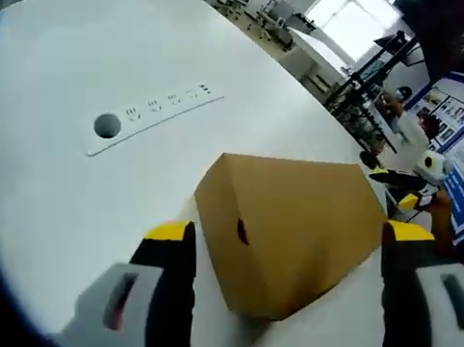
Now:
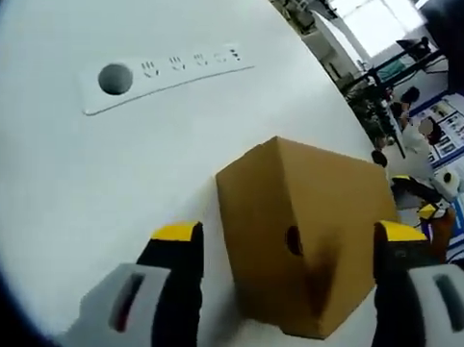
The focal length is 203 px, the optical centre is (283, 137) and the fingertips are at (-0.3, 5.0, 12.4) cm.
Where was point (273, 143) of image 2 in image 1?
[223, 160]
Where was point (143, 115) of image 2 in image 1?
[133, 151]
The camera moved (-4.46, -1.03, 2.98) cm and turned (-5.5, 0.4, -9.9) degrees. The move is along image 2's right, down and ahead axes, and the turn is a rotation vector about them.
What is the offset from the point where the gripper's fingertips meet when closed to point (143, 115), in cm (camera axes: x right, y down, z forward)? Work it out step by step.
In image 1: (133, 151)
Lens distortion: too large to triangulate
Depth by eye ≈ 16.1 cm
Right of the camera ≈ -13.5 cm
Down from the camera ≈ -2.1 cm
From the fingertips = (right, down, depth) - fingertips = (-13.5, -2.1, 16.1) - (-0.3, 5.0, 12.4) = (-13.2, -7.1, 3.7) cm
Would closing now pinch that exact spot? no
